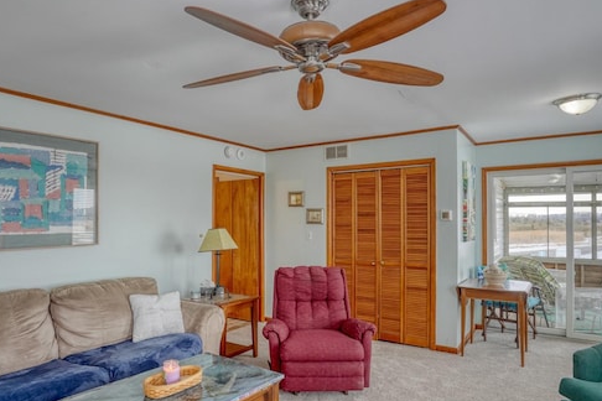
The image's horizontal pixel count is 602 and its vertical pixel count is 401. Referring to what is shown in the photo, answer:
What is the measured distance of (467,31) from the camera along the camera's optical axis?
226 centimetres

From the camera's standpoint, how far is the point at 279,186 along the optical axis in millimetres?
5536

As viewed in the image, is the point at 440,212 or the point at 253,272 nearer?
the point at 440,212

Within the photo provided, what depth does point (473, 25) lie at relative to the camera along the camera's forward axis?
7.21ft

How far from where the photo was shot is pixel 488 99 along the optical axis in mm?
3530

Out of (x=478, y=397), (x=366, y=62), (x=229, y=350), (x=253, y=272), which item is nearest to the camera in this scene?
(x=366, y=62)

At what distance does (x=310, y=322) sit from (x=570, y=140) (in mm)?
3851

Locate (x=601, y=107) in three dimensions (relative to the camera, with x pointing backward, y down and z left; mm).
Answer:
(-3843, -833, -2686)

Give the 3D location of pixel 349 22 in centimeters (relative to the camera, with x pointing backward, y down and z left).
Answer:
(-212, -92, -25)

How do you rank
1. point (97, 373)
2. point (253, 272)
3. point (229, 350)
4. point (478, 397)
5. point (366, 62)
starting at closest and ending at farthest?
1. point (366, 62)
2. point (97, 373)
3. point (478, 397)
4. point (229, 350)
5. point (253, 272)

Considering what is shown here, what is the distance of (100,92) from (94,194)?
37.6 inches

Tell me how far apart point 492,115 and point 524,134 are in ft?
3.91

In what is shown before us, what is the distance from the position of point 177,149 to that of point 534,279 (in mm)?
4639

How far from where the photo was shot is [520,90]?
10.9 feet

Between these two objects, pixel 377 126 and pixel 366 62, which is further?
pixel 377 126

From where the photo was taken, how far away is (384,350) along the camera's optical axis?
434 centimetres

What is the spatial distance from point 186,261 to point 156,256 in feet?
1.37

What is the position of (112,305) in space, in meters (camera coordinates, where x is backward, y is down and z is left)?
(-3.14, 0.87, 1.57)

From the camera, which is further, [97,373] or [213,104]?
[213,104]

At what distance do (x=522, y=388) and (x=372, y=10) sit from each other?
10.7 ft

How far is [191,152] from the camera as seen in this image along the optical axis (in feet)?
14.8

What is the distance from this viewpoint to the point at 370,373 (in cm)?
368

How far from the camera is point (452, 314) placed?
4.35m
